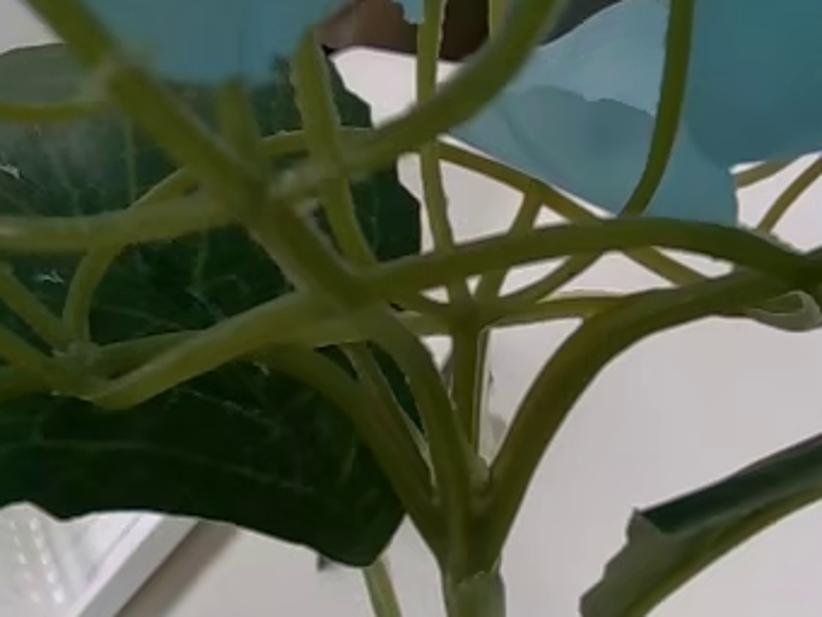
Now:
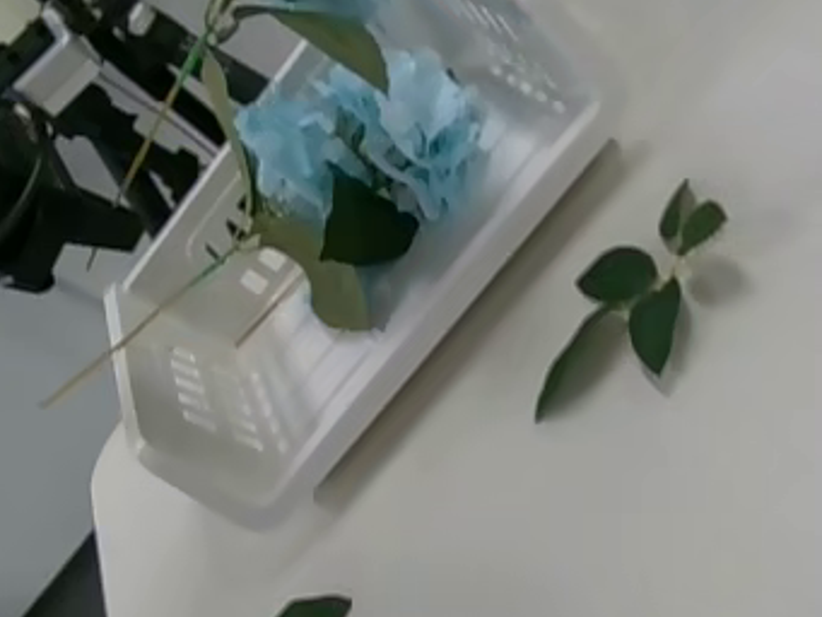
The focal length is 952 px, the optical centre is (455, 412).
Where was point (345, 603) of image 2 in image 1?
out of view
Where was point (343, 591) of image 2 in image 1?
out of view
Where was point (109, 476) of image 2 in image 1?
out of view
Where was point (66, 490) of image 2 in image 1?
out of view
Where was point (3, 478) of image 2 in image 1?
out of view
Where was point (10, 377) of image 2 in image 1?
out of view
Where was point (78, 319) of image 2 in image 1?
out of view
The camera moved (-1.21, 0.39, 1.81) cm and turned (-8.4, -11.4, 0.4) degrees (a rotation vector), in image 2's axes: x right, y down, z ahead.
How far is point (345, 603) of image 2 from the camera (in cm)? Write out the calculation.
Match in image 1: out of view, so can't triangulate
Depth by eye ≈ 56.6 cm
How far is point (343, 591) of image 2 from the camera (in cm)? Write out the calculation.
Match in image 1: out of view, so can't triangulate
Depth by eye ≈ 57.4 cm
